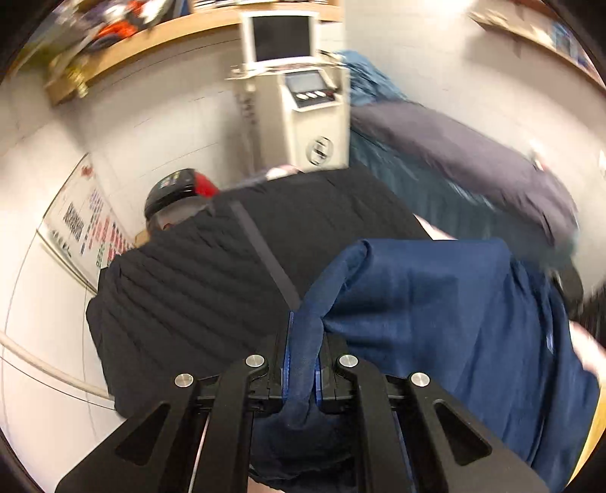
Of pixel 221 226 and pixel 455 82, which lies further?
pixel 455 82

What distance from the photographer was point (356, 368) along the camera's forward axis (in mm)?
72

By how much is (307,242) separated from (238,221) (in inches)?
4.56

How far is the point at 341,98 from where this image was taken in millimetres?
948

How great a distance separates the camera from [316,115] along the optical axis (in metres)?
0.95

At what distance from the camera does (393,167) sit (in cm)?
123.3

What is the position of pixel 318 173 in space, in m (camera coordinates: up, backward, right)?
(0.149, -0.416, 0.031)

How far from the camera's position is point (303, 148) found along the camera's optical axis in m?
1.02

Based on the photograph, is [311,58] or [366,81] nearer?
[311,58]

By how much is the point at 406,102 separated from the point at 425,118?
0.39 metres

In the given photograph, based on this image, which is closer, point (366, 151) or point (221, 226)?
point (221, 226)

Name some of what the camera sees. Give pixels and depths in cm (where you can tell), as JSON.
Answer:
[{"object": "white kiosk machine", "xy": [299, 106], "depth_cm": 86.1}, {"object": "black quilted garment", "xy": [212, 273]}]

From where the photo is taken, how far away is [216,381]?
0.07m

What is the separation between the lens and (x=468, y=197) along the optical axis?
0.86 m

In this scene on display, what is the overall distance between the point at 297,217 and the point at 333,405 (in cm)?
29.7

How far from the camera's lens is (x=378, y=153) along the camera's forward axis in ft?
4.22

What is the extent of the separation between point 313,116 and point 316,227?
0.85 meters

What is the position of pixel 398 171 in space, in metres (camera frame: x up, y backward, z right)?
(0.480, -1.218, 0.558)
